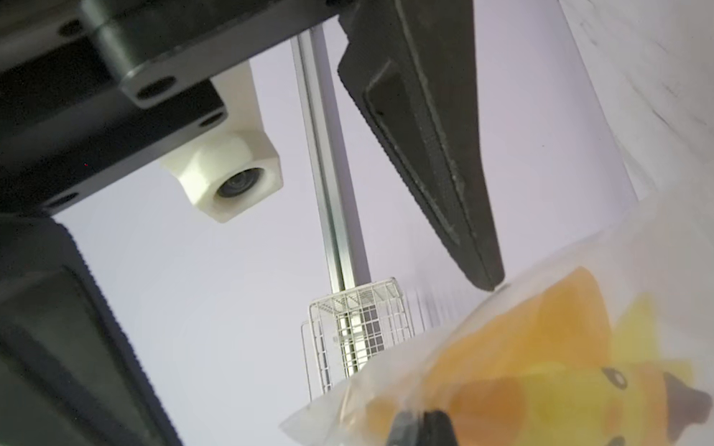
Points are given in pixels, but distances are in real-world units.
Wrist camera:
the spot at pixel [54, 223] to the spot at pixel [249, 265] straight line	545mm.
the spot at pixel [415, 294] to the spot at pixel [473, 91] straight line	524mm.
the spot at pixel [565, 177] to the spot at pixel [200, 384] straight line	518mm.
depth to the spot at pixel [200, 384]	635mm.
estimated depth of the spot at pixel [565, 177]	617mm.
